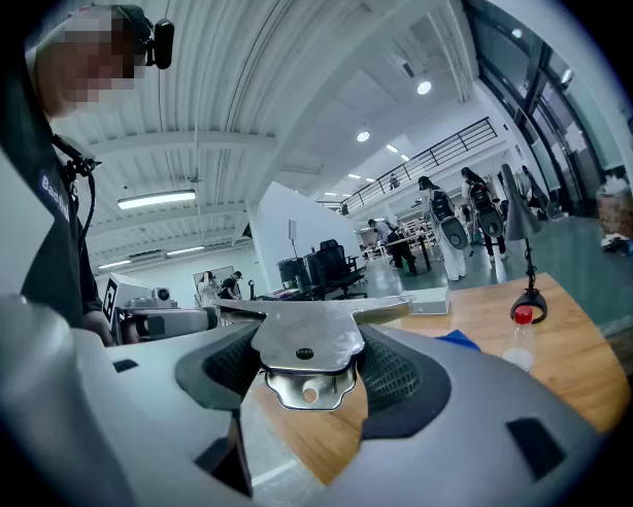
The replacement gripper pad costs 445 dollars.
Q1. Please identify which of pixel (372, 365) and pixel (246, 203) is nearest the camera.
A1. pixel (372, 365)

Q2. Based on this photo, what's the distance between pixel (372, 365) and the spot located at (306, 338)? Roughly is fine. Don't use digits.
A2. four centimetres

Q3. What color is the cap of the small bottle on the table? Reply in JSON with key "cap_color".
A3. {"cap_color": "red"}

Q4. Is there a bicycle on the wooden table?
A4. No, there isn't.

Q5. Pixel (199, 316) is it farther from camera than pixel (387, 310)? Reply YES or NO.
A5. YES

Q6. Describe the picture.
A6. A wide-angle view past a gripper shows a wooden table with a red-capped bottle and a dark-based stand, with several people and office chairs in a large white-ceilinged hall behind.

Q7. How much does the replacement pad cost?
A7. 445 dollars

Q8. Along the viewing direction, how far away is the spot located at (306, 338)? Roughly is fine. Don't use digits.
A8. seven centimetres

